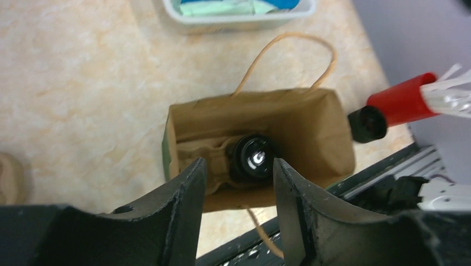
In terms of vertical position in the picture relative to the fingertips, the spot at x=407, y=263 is further down.
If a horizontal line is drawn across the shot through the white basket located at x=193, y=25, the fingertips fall below it.
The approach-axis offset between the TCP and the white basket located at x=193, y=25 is 0.400 meters.
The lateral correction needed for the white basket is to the left.
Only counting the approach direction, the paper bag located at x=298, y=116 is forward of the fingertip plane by 0.183 meters.
